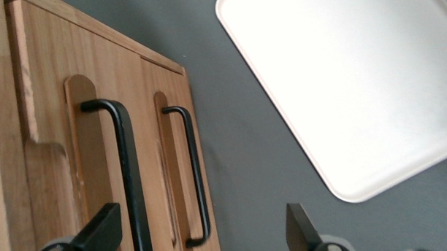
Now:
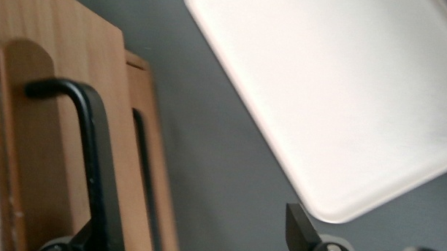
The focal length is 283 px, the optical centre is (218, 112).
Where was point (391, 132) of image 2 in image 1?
[402, 120]
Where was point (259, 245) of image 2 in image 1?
hidden
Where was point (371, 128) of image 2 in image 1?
[384, 117]
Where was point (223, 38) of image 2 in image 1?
[250, 44]
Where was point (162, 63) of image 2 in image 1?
[198, 68]
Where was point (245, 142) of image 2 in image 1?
[272, 133]
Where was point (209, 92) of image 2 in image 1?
[240, 91]
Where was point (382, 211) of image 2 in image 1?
[396, 191]
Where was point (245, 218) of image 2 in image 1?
[275, 199]
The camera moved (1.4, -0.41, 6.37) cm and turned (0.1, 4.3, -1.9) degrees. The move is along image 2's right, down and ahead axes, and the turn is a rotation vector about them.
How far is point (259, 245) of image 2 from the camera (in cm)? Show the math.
Match in image 1: hidden, so can't triangulate
Depth by eye ~ 37.3 cm
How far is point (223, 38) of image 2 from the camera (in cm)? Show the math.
Match in image 1: (250, 44)
Lens distortion: small
Corrected for the turn = (250, 44) rotated by (-0.1, -4.3, 1.9) degrees = (231, 46)
Parallax in x = 231 - 223 = 8 px, too small to triangulate
Depth by eye ~ 38.9 cm
